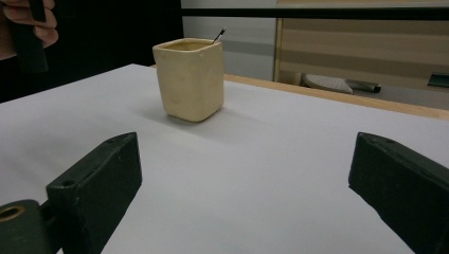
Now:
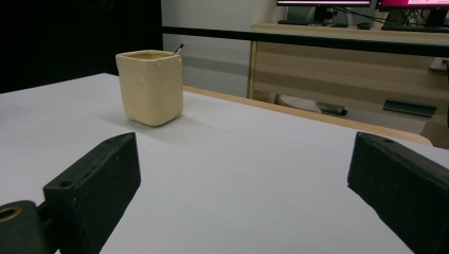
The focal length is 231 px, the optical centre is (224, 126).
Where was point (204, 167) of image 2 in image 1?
[261, 169]
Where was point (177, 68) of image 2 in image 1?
[218, 57]
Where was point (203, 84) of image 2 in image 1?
[226, 67]
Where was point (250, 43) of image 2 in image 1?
[275, 21]
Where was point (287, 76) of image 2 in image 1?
[316, 54]
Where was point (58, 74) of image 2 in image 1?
[86, 66]
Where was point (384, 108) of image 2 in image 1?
[430, 84]
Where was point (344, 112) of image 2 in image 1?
[377, 89]
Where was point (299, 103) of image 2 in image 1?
[327, 82]
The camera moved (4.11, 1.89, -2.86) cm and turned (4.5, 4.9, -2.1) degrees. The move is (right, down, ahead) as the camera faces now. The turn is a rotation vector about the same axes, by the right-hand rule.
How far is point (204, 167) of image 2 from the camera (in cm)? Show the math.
In image 1: (261, 169)
Lens distortion: small
Without the rotation = (261, 169) rotated by (-4.5, -4.9, 2.1) degrees = (240, 189)
Shift in x = 240 - 204 = 36 px
Pixels from centre = 240 - 224 = 16 px
Depth = (focal length * move right - pixels from centre * move ahead) / shift = (231 * 4.11 - 16 * (-2.86)) / 36 = (949.41 - (-45.76)) / 36 = 995.17 / 36 = 27.6 cm
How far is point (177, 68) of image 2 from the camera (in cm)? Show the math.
In image 1: (218, 57)
Lens distortion: small
Without the rotation = (218, 57) rotated by (-4.5, -4.9, 2.1) degrees = (201, 76)
Shift in x = 201 - 177 = 24 px
Pixels from centre = 201 - 224 = -23 px
Depth = (focal length * move right - pixels from centre * move ahead) / shift = (231 * 4.11 - (-23) * (-2.86)) / 24 = (949.41 - 65.78) / 24 = 883.63 / 24 = 36.8 cm
